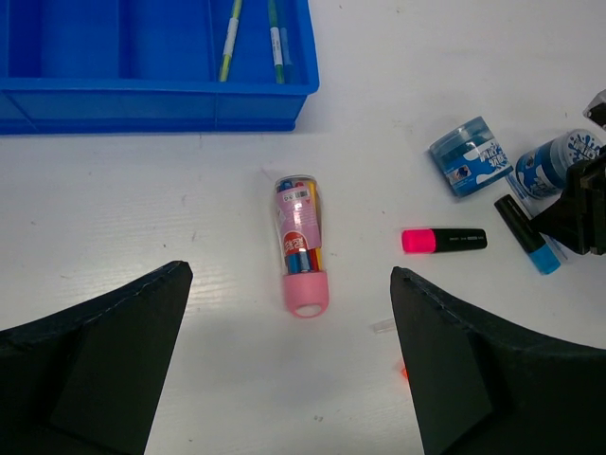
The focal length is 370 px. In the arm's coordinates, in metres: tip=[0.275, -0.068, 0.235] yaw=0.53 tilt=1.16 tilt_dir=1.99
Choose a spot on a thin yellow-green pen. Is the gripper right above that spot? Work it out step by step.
Thin yellow-green pen: pixel (232, 28)
Spot straight below the gripper: (239, 307)
Gap right in the image ≈ -0.026 m
Gap up in the image ≈ 0.303 m
Image right, in the arm's axes = (cos(yaw), sin(yaw)) = (cos(0.53), sin(0.53)) = (0.863, 0.506)
Image up, in the arm's axes = (-sin(yaw), cos(yaw)) = (-0.506, 0.863)
Move = gap right · image right + gap up · image up = -0.026 · (0.863, 0.506) + 0.303 · (-0.506, 0.863) = (-0.176, 0.248) m
Target = tip + move = (0.275, -0.068) + (-0.176, 0.248) = (0.099, 0.180) m
Distance to move = √((-0.176)² + 0.248²) = 0.304 m
Lined up (within 0.02 m)? 0.304 ≥ 0.02, so no
